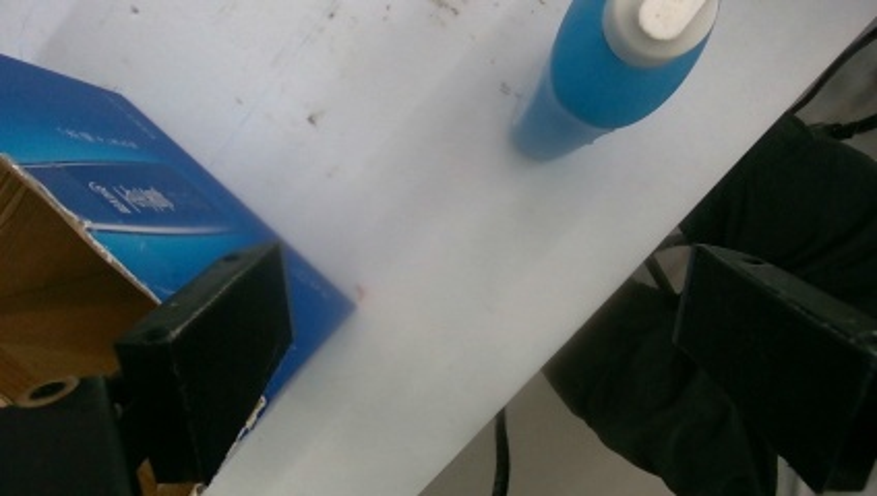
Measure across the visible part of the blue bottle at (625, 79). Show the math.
True size ≈ 4.6 cm
Endpoints: (555, 46), (665, 98)
Apparent size = √((665 − 555)² + (98 − 46)²) = 122 px
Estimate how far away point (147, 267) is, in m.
0.20
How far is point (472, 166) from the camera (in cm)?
33.4
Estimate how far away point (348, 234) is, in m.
0.34
